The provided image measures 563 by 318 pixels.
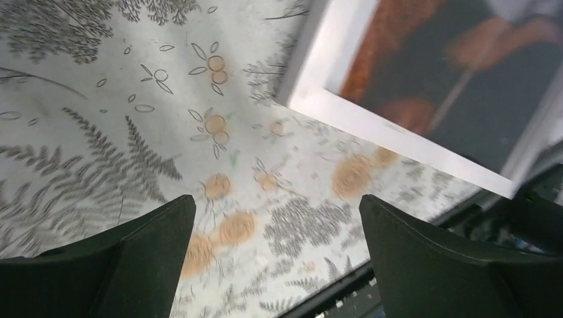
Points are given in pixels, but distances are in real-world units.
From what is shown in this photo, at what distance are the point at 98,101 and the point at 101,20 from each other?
0.040 metres

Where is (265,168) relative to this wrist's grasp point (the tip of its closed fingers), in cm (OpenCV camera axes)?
(-1.0, -1.4, 5.8)

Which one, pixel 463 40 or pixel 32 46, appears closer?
pixel 32 46

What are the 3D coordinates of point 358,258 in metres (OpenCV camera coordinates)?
(0.078, 0.100, 0.293)

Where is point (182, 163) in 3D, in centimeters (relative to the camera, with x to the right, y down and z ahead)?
(-6.4, 0.1, 18.0)

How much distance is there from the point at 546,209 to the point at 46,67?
1.670ft

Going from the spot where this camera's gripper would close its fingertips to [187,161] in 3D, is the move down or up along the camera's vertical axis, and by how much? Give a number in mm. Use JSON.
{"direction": "up", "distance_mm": 19}

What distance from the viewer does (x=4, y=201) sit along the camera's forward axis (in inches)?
5.81

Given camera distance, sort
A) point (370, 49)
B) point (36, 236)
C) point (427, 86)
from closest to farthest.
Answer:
point (36, 236) < point (370, 49) < point (427, 86)

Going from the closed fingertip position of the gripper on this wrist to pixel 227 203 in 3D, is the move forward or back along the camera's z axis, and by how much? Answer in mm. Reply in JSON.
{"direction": "forward", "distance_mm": 55}

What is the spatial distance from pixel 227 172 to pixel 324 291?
0.572 feet

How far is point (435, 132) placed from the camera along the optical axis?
0.255m

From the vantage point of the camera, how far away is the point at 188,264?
0.209 metres

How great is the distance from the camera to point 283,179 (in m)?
0.217

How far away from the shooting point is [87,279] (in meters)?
0.065

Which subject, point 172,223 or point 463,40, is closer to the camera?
point 172,223

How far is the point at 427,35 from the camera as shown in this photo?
21.6 centimetres

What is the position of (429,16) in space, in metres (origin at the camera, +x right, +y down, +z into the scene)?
(0.110, -0.109, 0.211)

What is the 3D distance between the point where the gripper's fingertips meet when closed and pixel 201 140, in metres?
0.066

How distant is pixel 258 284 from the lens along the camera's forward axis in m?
0.246

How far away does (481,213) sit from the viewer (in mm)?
363

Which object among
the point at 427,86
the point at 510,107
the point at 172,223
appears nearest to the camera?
the point at 172,223

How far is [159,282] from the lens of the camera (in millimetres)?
104

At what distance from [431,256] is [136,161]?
0.158m

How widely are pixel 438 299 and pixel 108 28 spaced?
17.7 centimetres

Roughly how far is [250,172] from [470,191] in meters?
0.284

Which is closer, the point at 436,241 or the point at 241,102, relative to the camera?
the point at 436,241
